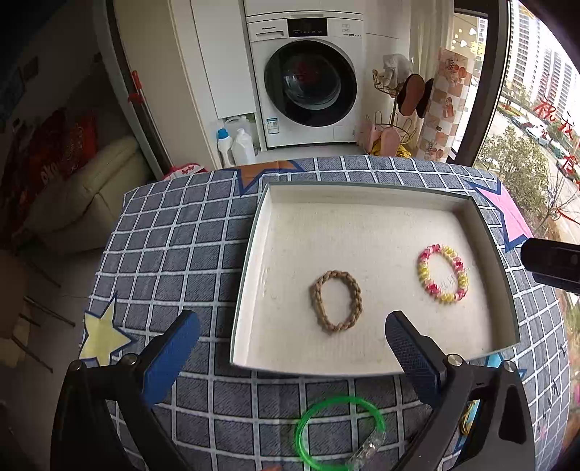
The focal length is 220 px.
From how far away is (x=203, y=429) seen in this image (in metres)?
0.145

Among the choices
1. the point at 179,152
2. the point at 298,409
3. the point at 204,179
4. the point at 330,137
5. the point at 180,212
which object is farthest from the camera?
the point at 330,137

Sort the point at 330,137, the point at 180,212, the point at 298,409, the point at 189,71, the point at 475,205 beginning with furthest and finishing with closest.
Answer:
the point at 330,137 > the point at 189,71 > the point at 180,212 > the point at 475,205 > the point at 298,409

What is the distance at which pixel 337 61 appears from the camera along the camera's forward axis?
73.0 cm

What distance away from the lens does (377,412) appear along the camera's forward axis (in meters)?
0.143

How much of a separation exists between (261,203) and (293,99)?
104.7cm

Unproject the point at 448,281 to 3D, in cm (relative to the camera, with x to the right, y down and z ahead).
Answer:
(17.5, 3.8, 20.5)

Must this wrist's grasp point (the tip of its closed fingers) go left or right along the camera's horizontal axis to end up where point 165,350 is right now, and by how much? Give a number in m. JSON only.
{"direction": "left", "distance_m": 0.049}

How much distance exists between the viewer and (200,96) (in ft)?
2.724

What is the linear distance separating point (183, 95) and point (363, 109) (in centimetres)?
97.5

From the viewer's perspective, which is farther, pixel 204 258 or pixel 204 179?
pixel 204 179

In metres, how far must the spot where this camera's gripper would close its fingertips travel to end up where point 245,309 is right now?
0.082

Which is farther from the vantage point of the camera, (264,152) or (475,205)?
(264,152)

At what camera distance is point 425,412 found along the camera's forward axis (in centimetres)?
13.7

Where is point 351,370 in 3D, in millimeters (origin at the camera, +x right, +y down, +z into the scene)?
(52, 108, 171)

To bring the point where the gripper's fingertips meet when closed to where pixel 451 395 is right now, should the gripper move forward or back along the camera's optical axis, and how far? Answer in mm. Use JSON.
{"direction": "back", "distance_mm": 85}

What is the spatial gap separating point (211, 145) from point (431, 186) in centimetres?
105.9

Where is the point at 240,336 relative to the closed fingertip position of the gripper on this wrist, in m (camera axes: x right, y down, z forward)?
(-0.045, 0.042, 0.048)

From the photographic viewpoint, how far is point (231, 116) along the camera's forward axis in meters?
1.132

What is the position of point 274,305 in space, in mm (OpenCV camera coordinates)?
(-18, 56, 213)

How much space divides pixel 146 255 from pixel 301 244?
213mm

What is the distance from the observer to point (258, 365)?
0.180m

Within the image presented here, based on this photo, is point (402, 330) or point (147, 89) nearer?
point (402, 330)

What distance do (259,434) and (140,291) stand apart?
0.216 metres

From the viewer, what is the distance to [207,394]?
166 mm

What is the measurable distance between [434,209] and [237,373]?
314 millimetres

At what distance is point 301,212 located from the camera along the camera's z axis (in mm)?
278
